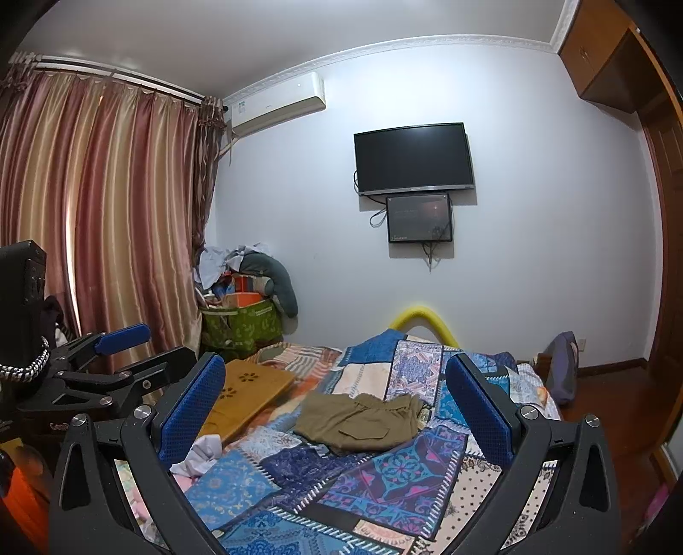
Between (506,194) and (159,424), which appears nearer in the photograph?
(159,424)

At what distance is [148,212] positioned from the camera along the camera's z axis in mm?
1449

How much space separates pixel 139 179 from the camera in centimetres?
137.7

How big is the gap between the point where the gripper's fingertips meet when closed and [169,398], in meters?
0.081

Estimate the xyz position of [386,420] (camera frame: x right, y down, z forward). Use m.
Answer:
(0.127, 0.332, 0.566)

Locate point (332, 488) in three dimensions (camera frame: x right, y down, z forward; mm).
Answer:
(-3, 355, 354)

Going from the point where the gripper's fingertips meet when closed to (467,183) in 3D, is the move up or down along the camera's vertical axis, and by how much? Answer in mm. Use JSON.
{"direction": "up", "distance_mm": 623}

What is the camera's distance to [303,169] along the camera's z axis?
71.23 inches

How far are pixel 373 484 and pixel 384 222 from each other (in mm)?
1508

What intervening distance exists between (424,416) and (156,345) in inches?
65.80

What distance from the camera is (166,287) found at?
156.0 cm

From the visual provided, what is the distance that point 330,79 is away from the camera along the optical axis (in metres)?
1.591

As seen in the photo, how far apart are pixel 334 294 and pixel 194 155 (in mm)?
1697

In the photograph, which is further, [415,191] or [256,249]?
[256,249]

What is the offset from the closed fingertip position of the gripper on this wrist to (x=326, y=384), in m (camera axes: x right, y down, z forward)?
(-0.026, 0.299, 0.701)

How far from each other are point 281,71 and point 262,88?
0.228 metres

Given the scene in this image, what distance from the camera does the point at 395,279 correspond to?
5.477 feet

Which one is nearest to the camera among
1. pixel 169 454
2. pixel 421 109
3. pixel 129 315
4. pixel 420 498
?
pixel 169 454

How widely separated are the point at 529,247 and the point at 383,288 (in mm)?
1011

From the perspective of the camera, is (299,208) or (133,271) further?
(299,208)

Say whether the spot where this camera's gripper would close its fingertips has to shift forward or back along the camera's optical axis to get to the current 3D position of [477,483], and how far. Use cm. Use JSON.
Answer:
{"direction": "forward", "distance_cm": 18.5}

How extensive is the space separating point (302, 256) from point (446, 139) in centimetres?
127.7

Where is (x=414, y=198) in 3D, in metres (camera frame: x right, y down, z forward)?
(0.480, -0.504, 1.473)

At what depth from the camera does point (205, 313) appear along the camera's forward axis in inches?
68.04

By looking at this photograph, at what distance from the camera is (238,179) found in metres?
2.057

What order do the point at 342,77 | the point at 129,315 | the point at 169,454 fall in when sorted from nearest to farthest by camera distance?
the point at 169,454
the point at 129,315
the point at 342,77

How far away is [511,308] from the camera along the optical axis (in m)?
1.390
